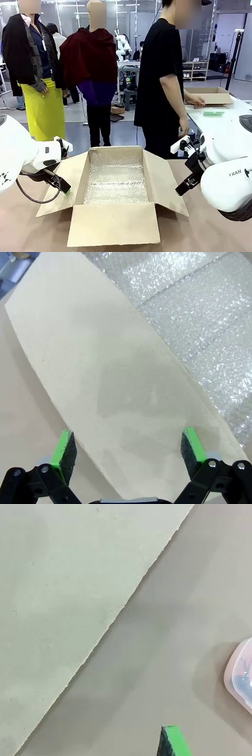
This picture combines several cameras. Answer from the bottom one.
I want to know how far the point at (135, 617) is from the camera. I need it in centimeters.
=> 26.6 cm
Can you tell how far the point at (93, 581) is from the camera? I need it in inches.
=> 8.4 in
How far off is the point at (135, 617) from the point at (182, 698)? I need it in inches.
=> 3.1 in
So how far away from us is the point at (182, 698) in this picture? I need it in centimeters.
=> 27.4 cm
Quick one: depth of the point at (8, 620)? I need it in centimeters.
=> 17.4 cm
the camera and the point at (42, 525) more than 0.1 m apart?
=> Yes
